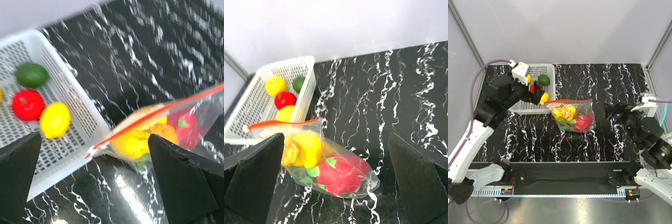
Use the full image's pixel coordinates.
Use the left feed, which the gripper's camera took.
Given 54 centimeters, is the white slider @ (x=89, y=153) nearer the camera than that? Yep
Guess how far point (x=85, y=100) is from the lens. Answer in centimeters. 39.4 centimeters
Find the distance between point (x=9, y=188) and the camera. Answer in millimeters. 95 millimeters
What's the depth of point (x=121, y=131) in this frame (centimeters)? 28.1 centimeters
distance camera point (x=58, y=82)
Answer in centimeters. 47.1 centimeters
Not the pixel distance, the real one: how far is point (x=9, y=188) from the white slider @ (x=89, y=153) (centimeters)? 19.0 centimeters
